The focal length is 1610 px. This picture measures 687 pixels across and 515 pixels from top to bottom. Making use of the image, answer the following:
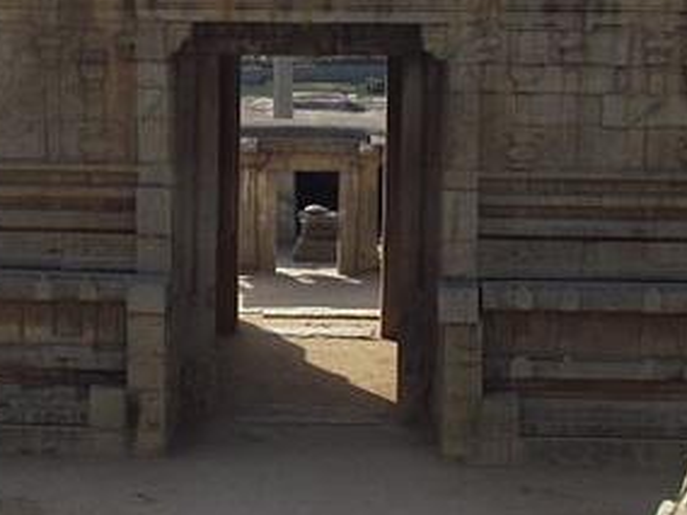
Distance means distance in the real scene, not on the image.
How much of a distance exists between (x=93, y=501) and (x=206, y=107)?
737 cm

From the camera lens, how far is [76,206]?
63.0ft

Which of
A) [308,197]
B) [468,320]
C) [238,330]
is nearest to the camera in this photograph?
[468,320]

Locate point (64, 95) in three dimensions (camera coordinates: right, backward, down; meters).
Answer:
(-3.31, -19.07, -1.92)

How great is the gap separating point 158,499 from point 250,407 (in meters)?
4.64

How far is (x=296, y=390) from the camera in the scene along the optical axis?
22943 mm

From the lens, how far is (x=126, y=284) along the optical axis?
1858cm

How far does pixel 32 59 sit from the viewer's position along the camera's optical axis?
19006 millimetres

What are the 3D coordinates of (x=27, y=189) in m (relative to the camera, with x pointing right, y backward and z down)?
(-3.78, -19.18, -0.82)

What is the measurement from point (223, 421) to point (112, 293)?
3.22 meters

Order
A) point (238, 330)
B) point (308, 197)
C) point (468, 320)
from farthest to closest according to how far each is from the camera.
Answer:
point (308, 197), point (238, 330), point (468, 320)

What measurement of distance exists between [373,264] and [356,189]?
1834 millimetres

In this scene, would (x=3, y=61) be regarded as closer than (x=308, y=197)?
Yes

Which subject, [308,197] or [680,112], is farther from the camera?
[308,197]

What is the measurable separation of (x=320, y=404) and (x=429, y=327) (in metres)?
2.26

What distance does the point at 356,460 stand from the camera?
19.2 metres

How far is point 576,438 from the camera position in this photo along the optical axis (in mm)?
19132

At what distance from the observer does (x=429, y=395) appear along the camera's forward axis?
67.7 feet

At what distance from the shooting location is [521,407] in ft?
62.7

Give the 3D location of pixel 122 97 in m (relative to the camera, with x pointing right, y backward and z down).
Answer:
(-2.61, -19.01, -1.88)

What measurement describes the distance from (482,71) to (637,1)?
192 centimetres

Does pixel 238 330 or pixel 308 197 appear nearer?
pixel 238 330

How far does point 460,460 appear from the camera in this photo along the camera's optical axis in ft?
62.4
